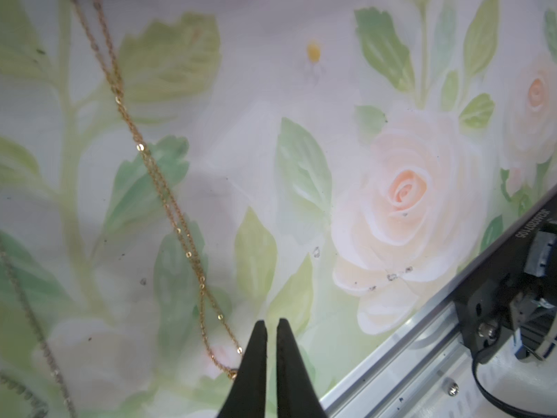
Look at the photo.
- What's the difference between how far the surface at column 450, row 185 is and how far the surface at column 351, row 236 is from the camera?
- about 1.1 in
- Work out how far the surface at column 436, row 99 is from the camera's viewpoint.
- about 5.9 in
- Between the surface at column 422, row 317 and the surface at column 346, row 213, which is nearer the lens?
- the surface at column 346, row 213
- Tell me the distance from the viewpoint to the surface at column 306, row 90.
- about 4.6 in
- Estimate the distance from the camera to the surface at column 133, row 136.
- about 3.6 in
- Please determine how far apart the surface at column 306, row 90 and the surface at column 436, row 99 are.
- about 3.7 in
